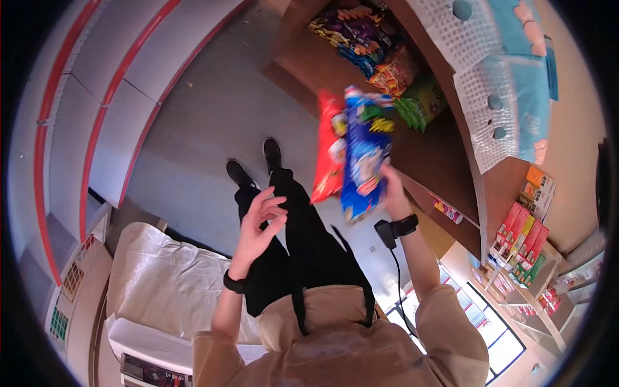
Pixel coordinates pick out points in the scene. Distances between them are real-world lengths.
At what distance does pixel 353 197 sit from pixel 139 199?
136.9cm

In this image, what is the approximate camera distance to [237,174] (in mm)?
1067

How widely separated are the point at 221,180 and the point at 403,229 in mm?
977

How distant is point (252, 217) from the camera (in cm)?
36.2

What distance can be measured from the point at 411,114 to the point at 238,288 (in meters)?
0.69

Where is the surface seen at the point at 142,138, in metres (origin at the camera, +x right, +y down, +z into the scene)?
(-0.846, -0.247, 0.719)

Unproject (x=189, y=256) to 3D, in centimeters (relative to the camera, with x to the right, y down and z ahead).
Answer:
(-72.3, 41.5, 99.2)

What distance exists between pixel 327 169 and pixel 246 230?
18.3cm

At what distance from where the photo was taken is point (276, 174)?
3.364 ft

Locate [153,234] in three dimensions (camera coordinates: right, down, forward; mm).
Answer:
(-900, 273, 870)

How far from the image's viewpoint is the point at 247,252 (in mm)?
336

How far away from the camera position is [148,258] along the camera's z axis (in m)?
0.72

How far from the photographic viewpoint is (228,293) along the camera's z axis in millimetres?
328

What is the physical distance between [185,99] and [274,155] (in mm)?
596

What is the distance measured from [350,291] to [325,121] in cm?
40.2

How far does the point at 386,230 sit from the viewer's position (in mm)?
418

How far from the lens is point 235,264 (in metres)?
0.34

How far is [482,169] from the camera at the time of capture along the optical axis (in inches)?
6.93
